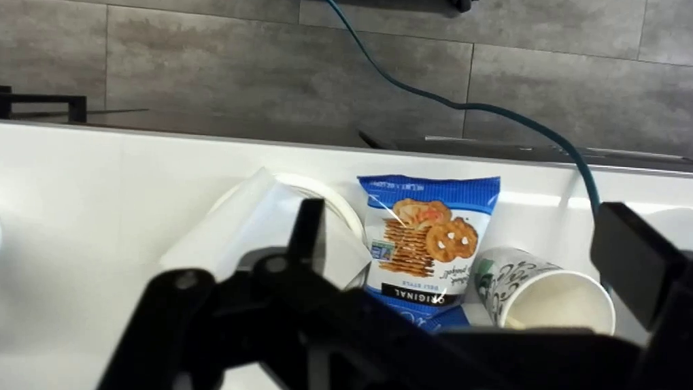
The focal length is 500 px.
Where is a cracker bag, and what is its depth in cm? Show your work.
Position in the image: (427, 214)
Opposite edges: (426, 321), (429, 179)
Span in pixels = sqrt((429 - 426)**2 + (321 - 179)**2) = 142 px
True span ~ 11.8 cm
Distance = focal length * true span / span in pixels = 500 * 11.8 / 142 = 41.5 cm
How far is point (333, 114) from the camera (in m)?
1.296
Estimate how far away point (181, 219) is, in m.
0.445
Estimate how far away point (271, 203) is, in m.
0.403
